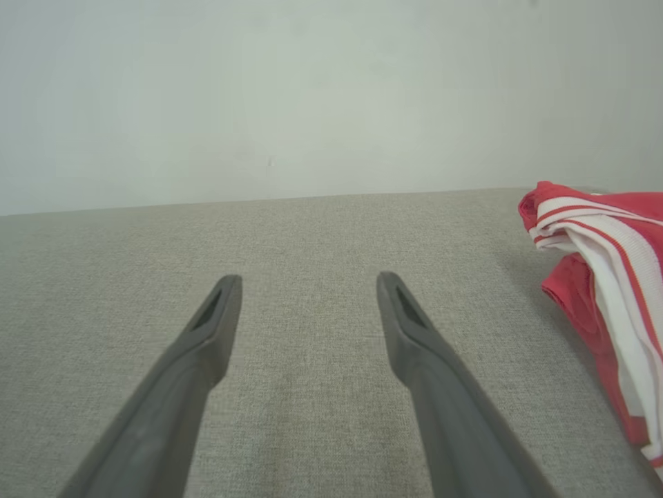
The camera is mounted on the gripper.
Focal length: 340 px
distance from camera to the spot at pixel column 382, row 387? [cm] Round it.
18 cm.
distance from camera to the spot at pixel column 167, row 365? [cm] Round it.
7 cm.
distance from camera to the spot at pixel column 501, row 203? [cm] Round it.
39 cm.
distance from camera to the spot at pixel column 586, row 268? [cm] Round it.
19 cm.
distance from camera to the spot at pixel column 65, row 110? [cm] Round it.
56 cm.
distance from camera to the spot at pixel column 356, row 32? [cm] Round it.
50 cm.
